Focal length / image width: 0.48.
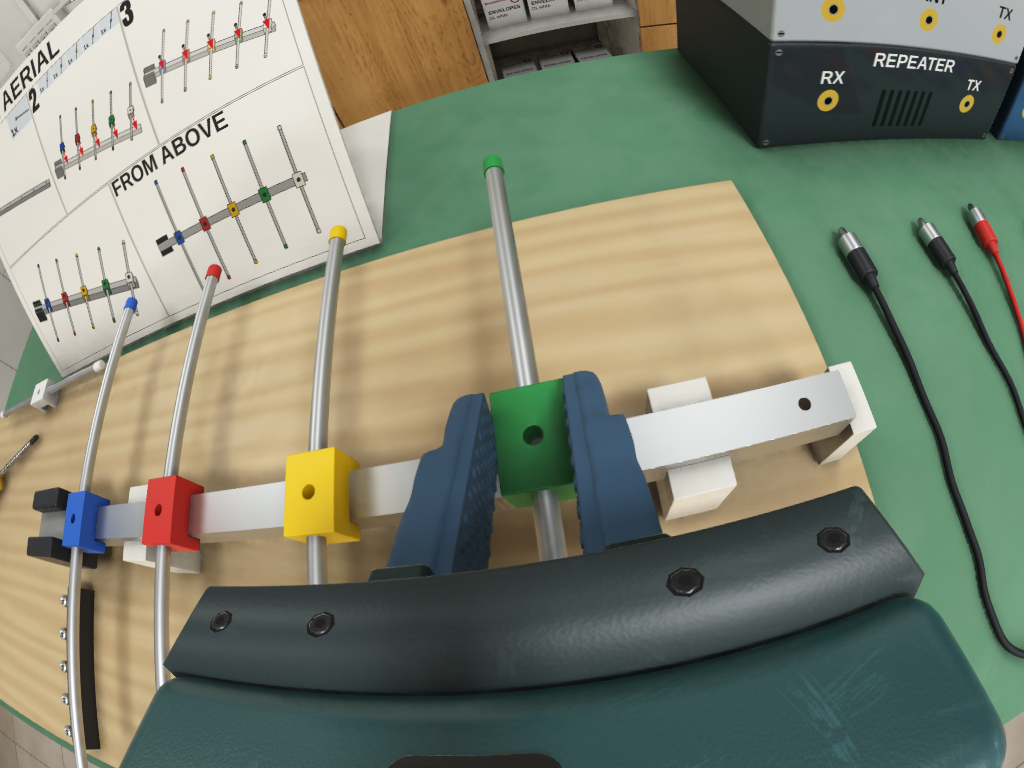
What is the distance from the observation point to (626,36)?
136.5 cm

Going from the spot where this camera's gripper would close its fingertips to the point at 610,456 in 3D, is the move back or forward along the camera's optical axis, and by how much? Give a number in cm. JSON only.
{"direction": "back", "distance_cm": 4.9}

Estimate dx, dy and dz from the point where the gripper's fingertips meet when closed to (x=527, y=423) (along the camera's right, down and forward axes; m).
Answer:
(-0.001, 0.004, -0.004)

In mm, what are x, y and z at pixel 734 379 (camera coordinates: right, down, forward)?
(108, -2, 221)

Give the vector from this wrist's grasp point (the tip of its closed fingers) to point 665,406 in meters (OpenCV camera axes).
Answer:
(0.052, 0.000, 0.025)

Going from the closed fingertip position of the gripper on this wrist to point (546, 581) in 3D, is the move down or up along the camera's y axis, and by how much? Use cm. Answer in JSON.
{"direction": "down", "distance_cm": 1.8}

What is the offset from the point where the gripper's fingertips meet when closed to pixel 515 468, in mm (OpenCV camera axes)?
(-5, 17, -9)

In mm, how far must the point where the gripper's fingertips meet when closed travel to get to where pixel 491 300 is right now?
133

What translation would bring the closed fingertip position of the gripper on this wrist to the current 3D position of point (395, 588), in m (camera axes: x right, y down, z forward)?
(-0.022, 0.021, -0.087)

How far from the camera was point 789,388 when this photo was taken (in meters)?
0.16

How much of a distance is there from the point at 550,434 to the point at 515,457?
0.01 meters

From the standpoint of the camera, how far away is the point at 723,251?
254mm

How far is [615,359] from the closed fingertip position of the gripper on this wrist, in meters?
0.10

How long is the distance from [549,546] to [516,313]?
80mm

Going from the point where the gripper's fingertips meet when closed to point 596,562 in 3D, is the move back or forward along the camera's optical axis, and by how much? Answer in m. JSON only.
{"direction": "back", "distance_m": 0.091}

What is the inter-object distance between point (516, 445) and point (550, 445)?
0.01 m

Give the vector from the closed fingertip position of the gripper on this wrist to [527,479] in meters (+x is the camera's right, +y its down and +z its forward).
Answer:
(-0.001, 0.019, -0.011)

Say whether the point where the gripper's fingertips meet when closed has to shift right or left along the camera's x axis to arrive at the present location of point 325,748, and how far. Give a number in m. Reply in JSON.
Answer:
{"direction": "left", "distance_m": 0.027}

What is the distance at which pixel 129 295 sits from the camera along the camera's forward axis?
33.8cm

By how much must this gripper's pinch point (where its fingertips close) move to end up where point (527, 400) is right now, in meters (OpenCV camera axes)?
(-0.001, -0.003, 0.000)
